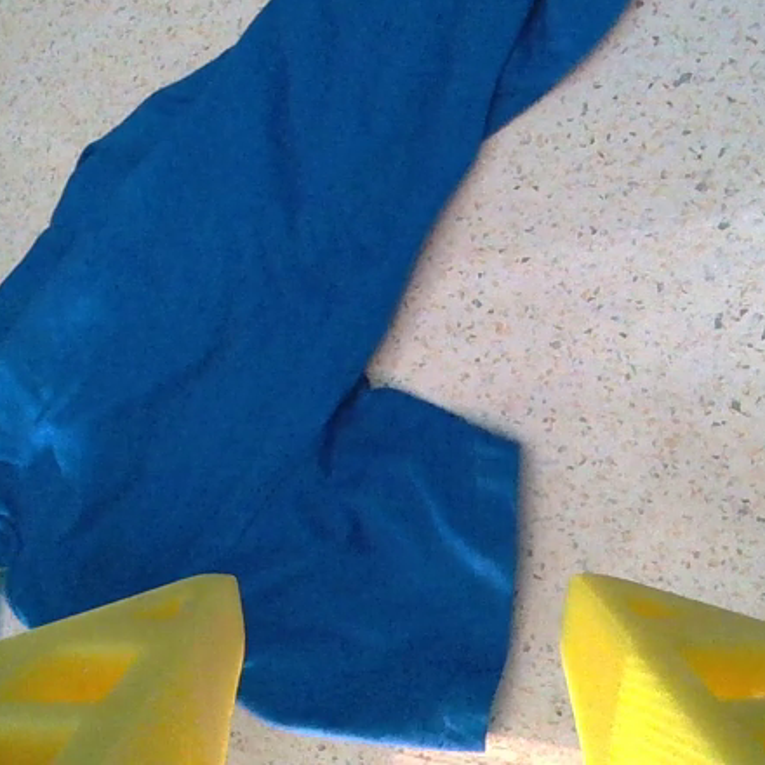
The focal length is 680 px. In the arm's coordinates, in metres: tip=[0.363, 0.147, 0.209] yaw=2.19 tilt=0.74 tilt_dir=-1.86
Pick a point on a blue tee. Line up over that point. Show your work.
Blue tee: pixel (233, 329)
Where the gripper would land: (646, 488)
Error right in the image ≈ -0.206 m
Error up in the image ≈ 0.077 m
Image right, in the arm's axes = (cos(yaw), sin(yaw)) = (cos(2.19), sin(2.19)) = (-0.580, 0.814)
Image up, in the arm's axes = (-sin(yaw), cos(yaw)) = (-0.814, -0.580)
Move = error right × image right + error up × image up = -0.206 × (-0.580, 0.814) + 0.077 × (-0.814, -0.580) = (0.057, -0.212) m
Target = tip + move = (0.363, 0.147) + (0.057, -0.212) = (0.420, -0.065) m
Length of the move = √(0.057² + (-0.212)²) = 0.220 m
Lined up to begin with (within 0.02 m)? 0.220 ≥ 0.02, so no
